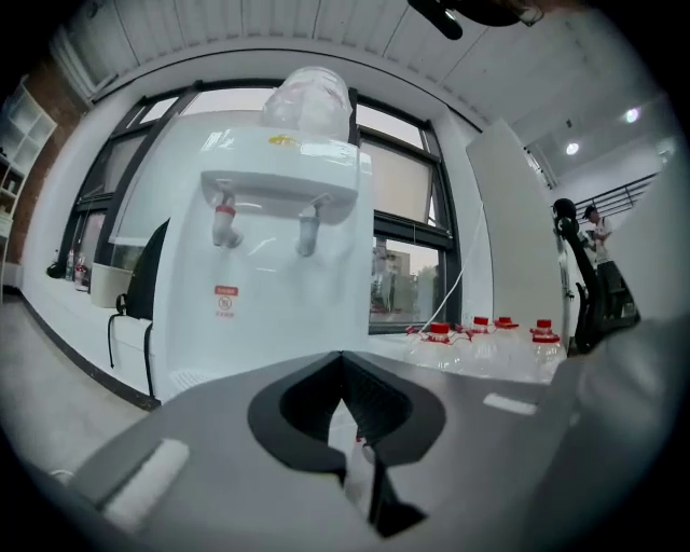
I need to know which is nearer the camera, point (463, 239) or point (289, 177).
point (289, 177)
I need to know which is nearer the camera, point (246, 173) or point (456, 201).
point (246, 173)
I need to know which is nearer the camera, point (454, 301) or point (295, 247).
point (295, 247)
What's the range from the camera to point (221, 154) in inches? Number only.
7.1
Estimate, in the real 3D scene, the distance from point (456, 201) to point (221, 154). Use inches. Number only.
60.7
